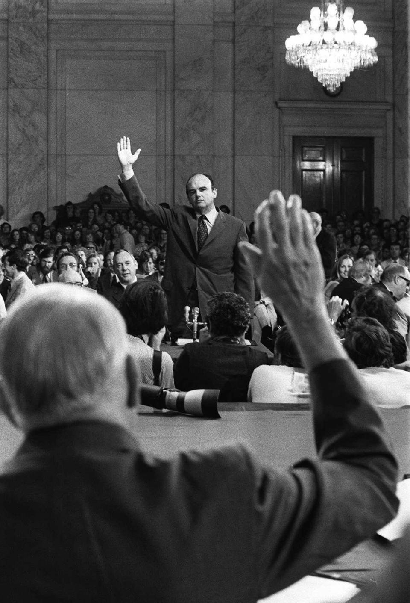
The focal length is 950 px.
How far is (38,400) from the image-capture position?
1128 mm

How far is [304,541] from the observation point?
1.18 m

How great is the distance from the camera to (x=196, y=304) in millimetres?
7273

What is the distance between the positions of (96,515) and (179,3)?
18735 millimetres

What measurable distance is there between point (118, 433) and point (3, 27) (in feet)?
61.2

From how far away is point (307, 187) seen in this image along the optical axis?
64.7 feet

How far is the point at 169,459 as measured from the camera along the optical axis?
1163 millimetres

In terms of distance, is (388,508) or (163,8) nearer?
(388,508)

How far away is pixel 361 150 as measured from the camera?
1969 centimetres

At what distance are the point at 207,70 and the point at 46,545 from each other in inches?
717

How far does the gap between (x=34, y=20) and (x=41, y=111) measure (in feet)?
5.76

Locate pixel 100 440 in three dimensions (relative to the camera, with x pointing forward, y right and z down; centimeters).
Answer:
(113, -12, 16)

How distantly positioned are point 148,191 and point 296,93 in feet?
11.7

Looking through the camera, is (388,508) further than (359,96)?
No

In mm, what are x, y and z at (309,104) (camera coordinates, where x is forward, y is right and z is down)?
(19188, 2103, -3952)

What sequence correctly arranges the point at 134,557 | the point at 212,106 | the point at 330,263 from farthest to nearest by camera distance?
the point at 212,106 > the point at 330,263 > the point at 134,557

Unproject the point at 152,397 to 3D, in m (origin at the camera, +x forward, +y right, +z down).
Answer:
(2.78, -0.15, 0.28)

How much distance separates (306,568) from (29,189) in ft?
58.9

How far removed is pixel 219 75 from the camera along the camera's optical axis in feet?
61.4

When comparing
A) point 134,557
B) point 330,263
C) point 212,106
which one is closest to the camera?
point 134,557

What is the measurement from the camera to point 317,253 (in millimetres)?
1280

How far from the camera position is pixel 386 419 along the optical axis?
287 cm

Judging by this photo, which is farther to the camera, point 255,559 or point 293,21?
point 293,21
